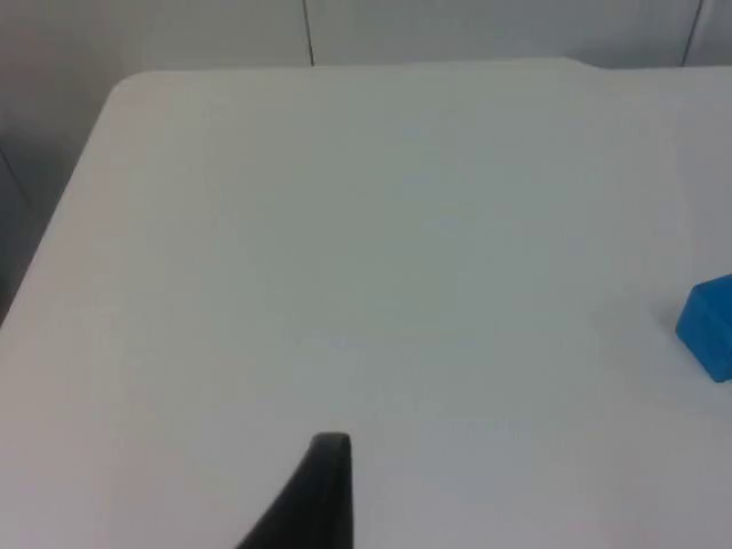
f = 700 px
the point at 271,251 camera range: 0.576 meters
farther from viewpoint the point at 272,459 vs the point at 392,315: the point at 392,315
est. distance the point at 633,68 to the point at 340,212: 0.389 meters
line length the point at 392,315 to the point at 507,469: 0.144 meters
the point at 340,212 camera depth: 0.605 meters
